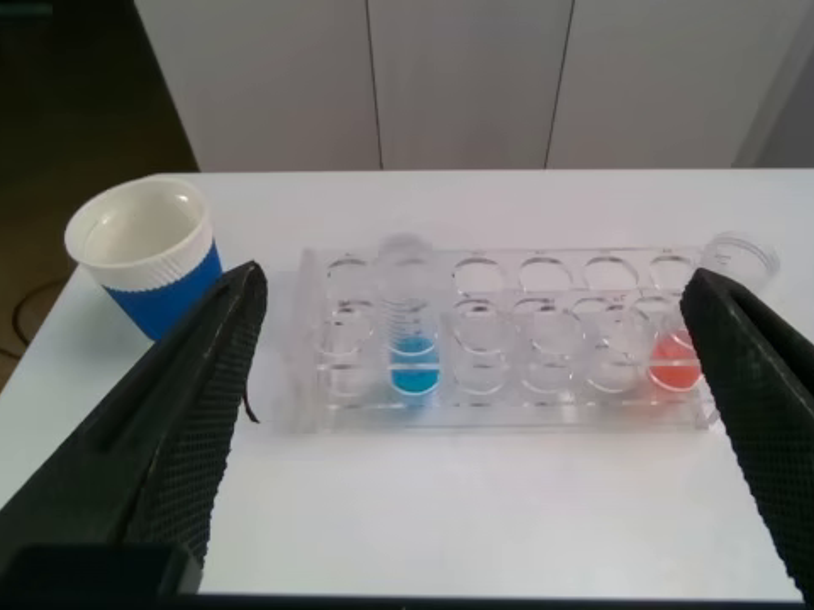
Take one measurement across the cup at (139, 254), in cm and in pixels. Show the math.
Actual span: about 7.4 cm
Opposite edges: (105, 287), (202, 195)
Span in the image = sqrt((202 - 105)^2 + (287 - 195)^2) = 134 px
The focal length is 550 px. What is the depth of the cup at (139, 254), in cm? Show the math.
Distance = focal length * actual span / span in the image = 550 * 7.4 / 134 = 30.4 cm
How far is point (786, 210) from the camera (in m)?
0.432
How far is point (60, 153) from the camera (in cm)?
186.6
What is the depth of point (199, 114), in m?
1.023
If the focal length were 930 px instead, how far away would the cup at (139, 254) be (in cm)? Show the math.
Distance = focal length * actual span / span in the image = 930 * 7.4 / 134 = 51.4 cm
